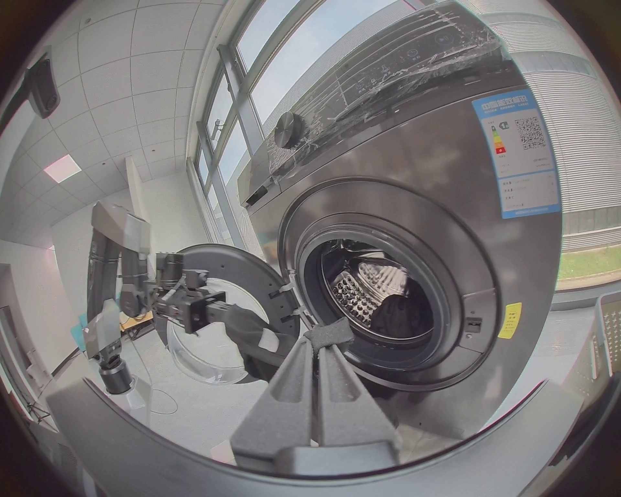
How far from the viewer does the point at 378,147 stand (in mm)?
162

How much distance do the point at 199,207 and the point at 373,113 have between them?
4.113 m

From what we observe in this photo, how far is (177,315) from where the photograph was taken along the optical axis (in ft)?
0.704

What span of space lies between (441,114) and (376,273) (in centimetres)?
53.0

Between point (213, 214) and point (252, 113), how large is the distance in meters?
2.684

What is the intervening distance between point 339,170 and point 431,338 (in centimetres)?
28.2

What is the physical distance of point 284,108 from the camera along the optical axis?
1.045 meters

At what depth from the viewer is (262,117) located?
125.4 cm

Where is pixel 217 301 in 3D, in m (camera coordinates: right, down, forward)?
(-0.166, 0.095, 0.267)

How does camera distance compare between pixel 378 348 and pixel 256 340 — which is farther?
pixel 378 348

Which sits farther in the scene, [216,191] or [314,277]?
[216,191]

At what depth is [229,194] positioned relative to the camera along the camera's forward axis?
2393 mm

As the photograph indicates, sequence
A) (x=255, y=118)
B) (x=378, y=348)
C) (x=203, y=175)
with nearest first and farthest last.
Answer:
(x=378, y=348) < (x=255, y=118) < (x=203, y=175)

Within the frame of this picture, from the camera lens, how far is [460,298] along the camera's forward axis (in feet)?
0.528

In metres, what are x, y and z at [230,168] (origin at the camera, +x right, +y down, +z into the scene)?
(-1.136, -1.116, 2.091)

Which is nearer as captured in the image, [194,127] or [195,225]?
[194,127]

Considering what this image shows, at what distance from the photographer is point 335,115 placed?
17.2 centimetres

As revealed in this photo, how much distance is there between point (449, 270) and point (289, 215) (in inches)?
11.14

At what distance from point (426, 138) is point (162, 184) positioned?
15.532 feet

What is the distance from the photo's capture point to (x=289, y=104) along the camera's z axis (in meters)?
1.005

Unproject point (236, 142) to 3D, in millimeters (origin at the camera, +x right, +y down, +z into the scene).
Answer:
(-905, -1281, 1737)

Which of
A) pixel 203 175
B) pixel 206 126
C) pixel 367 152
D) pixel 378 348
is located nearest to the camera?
pixel 367 152

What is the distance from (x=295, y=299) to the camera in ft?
1.492
